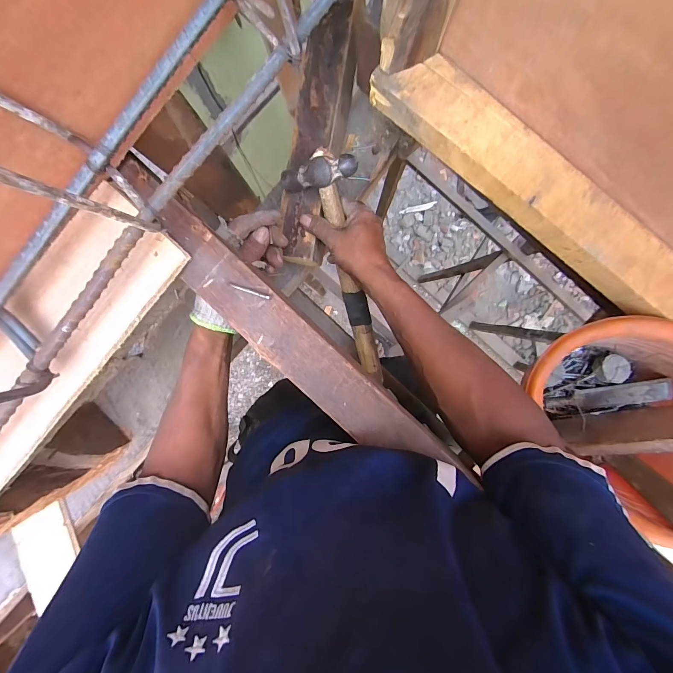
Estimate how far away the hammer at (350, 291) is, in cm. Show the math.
Opposite edges: (347, 153), (375, 380)
Physical size across the line of sight ≈ 31.4 cm
Apparent size = sqrt((375 - 347)^2 + (380 - 153)^2) = 229 px
Focal length ≈ 340 px
Depth = focal length * physical size / apparent size = 340 * 31.4 / 229 = 46.6 cm
